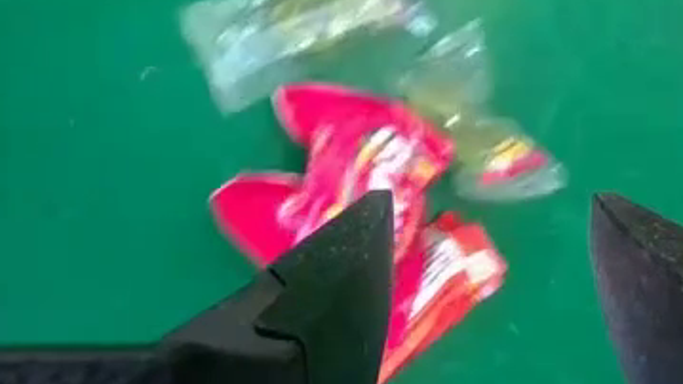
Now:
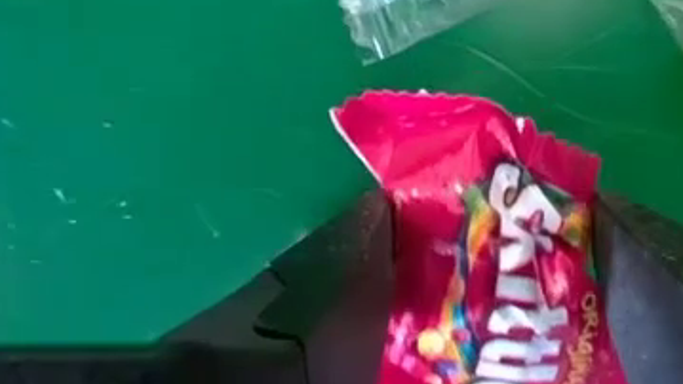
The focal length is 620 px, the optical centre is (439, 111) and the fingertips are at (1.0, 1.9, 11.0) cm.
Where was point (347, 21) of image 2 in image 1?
[215, 92]
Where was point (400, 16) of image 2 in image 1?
[244, 87]
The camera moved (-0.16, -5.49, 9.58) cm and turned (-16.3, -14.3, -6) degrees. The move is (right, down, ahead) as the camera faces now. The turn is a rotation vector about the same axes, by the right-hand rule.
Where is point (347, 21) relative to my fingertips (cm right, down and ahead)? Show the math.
Match in image 1: (215, 92)
Lens distortion: small
Corrected for the turn = (215, 92) rotated by (16.3, 14.3, 6) degrees = (384, -101)
Disparity in y = -101 − 21 = -122 px
Pixels from centre = -101 − 111 = -212 px
Depth = (focal length × move down − pixels from centre × move ahead) / disparity = (620 × (-5.49) − (-212) × 9.58) / (-122) = (-3403.8 − (-2030.96)) / (-122) = -1372.84 / (-122) = 11.3 cm
Right of the camera = (x − centre x) × depth / focal length = (347 − 439) × 11.3 / 620 = -1.7 cm
Down from the camera = (y − centre y) × depth / focal length = (21 − 111) × 11.3 / 620 = -1.6 cm
Offset = (right, down, depth) − fingertips = (-1.7, -1.6, 11.3) − (1.0, 1.9, 11.0) = (-2.7, -3.5, 0.3) cm
Would the fingertips close on that exact spot? no
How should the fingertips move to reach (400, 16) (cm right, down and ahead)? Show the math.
Match in image 1: (244, 87)
Lens distortion: small
Corrected for the turn = (244, 87) rotated by (16.3, 14.3, 6) degrees = (412, -105)
Disparity in y = -105 − 16 = -121 px
Pixels from centre = -105 − 111 = -216 px
Depth = (focal length × move down − pixels from centre × move ahead) / disparity = (620 × (-5.49) − (-216) × 9.58) / (-121) = (-3403.8 − (-2069.28)) / (-121) = -1334.52 / (-121) = 11.0 cm
Right of the camera = (x − centre x) × depth / focal length = (400 − 439) × 11.0 / 620 = -0.7 cm
Down from the camera = (y − centre y) × depth / focal length = (16 − 111) × 11.0 / 620 = -1.7 cm
Offset = (right, down, depth) − fingertips = (-0.7, -1.7, 11.0) − (1.0, 1.9, 11.0) = (-1.7, -3.6, 0.0) cm
Would the fingertips close on that exact spot? no
